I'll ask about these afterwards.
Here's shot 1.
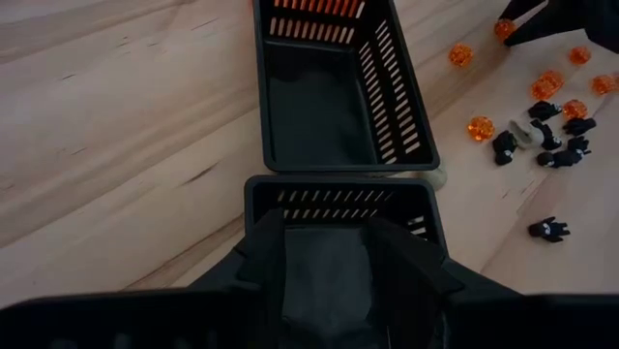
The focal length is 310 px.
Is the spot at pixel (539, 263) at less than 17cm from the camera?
No.
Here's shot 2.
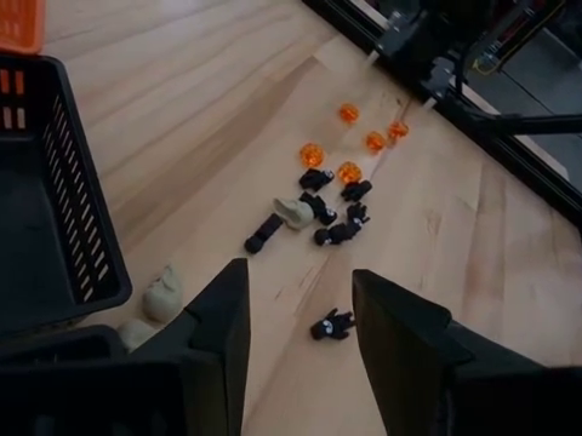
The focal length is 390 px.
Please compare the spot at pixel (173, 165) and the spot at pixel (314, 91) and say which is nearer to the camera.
The spot at pixel (173, 165).
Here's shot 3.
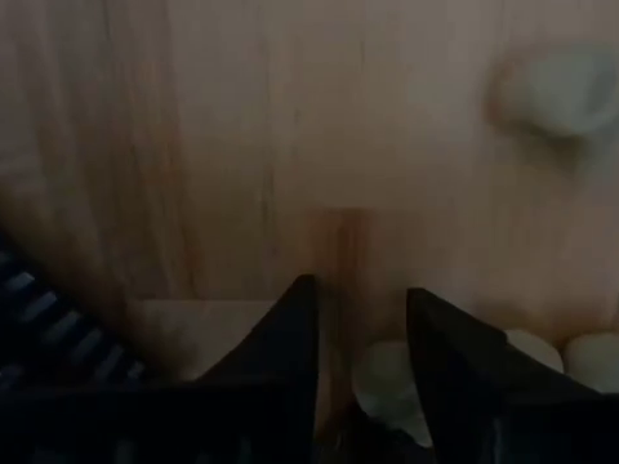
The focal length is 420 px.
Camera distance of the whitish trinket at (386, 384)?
About 10.9cm.
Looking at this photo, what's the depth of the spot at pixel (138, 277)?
About 11.4cm.
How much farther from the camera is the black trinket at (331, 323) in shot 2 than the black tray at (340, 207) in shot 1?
6.7cm.
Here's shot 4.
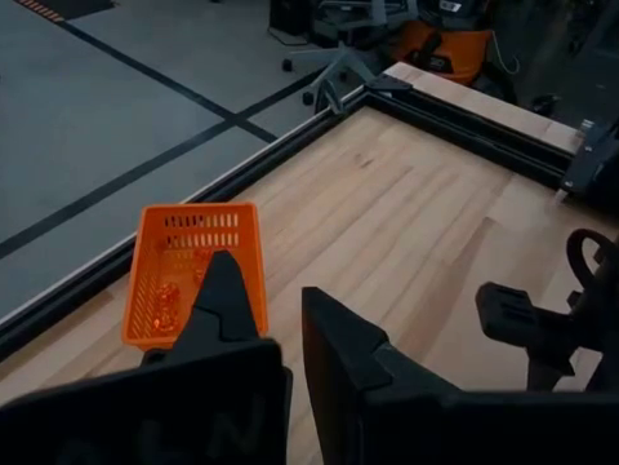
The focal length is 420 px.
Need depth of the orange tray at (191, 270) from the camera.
About 42.8cm.
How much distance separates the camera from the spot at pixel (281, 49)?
About 286.5cm.
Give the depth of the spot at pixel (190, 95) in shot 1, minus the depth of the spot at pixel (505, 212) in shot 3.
13.0cm.
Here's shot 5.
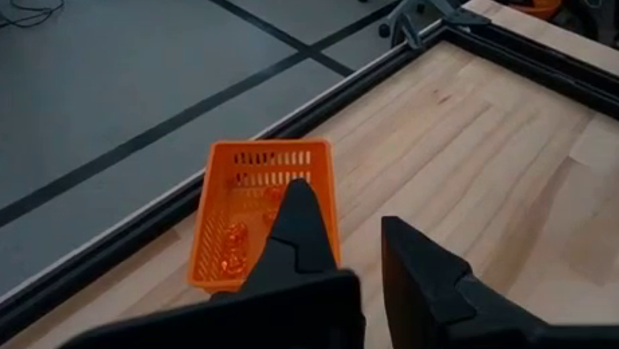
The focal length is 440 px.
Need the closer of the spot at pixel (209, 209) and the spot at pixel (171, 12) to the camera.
The spot at pixel (209, 209).
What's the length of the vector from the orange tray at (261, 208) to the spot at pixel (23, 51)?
About 225.5cm.
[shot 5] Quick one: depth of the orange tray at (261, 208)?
About 44.7cm.
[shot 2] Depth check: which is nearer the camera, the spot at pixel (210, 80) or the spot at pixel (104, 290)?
The spot at pixel (104, 290).
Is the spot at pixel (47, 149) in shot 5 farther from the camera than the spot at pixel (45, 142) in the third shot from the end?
Yes.
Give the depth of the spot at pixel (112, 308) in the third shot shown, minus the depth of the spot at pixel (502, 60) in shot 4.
-256.6cm.
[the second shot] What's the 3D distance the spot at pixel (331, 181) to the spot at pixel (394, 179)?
About 9.3cm.
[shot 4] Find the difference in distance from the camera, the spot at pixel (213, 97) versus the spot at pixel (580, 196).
About 177.6cm.
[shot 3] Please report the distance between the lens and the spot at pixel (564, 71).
About 8.8cm.
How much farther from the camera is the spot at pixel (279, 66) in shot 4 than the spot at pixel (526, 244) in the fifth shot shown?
227.7cm.
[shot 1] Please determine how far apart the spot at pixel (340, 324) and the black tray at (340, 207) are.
About 7.4cm.
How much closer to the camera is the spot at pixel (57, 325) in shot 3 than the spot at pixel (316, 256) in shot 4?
35.5cm.
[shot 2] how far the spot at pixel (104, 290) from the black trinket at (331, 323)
About 15.0cm.
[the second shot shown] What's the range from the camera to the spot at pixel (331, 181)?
About 37.4cm.
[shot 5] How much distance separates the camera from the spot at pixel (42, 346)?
About 36.2cm.
